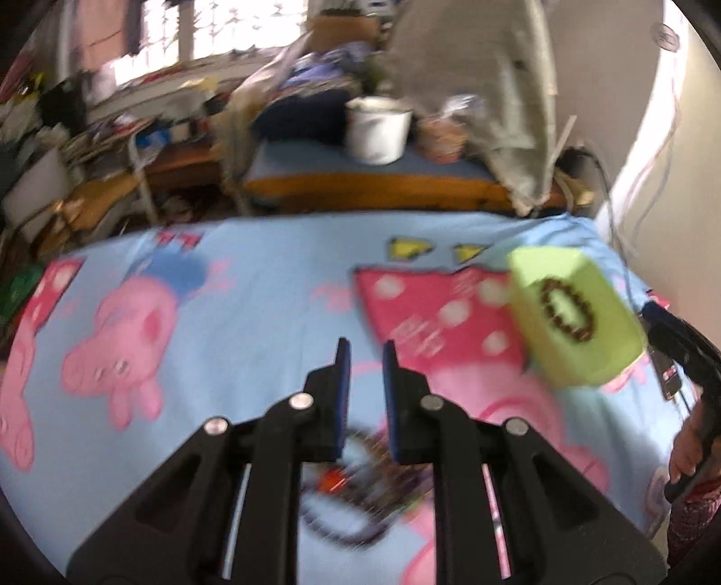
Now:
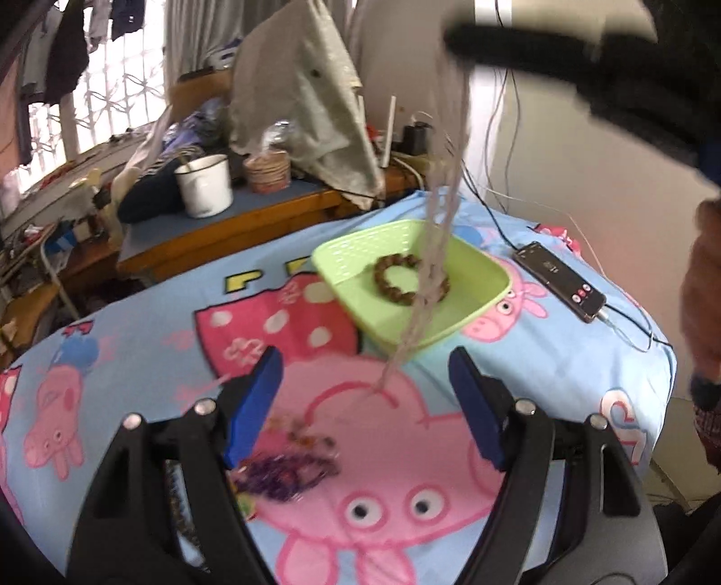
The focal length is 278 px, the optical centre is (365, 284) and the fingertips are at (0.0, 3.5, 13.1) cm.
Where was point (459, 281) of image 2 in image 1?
[602, 327]
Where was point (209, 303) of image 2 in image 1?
[371, 264]
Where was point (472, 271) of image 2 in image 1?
[613, 321]
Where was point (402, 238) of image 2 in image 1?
[570, 265]
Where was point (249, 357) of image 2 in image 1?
[424, 344]
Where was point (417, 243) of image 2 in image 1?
[578, 274]
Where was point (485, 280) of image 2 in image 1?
[624, 336]
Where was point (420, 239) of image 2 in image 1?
[581, 271]
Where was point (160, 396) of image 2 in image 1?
[298, 363]
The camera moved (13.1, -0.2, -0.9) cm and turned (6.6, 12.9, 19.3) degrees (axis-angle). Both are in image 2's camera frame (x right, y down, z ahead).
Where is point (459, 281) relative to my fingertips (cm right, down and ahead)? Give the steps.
Match in image 1: (602, 327)
Lens distortion: too large to triangulate
Estimated depth ≈ 32.5 cm
Right of the camera ≈ 11.4 cm
Down from the camera ≈ -0.4 cm
From the fingertips = (right, down, depth) - fingertips = (11.4, -0.4, 32.5) - (0.0, 3.5, 13.1) = (11.4, -3.9, 19.4) cm
Would the fingertips close on that exact spot? no
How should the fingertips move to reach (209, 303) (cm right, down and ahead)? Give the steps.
Match in image 1: (371, 264)
Lens distortion: too large to triangulate
Estimated depth ≈ 30.4 cm
Right of the camera ≈ -19.2 cm
Down from the camera ≈ 2.4 cm
From the fingertips = (right, down, depth) - fingertips = (-19.2, 2.4, 30.4) - (0.0, 3.5, 13.1) = (-19.2, -1.1, 17.3) cm
Would the fingertips close on that exact spot? no
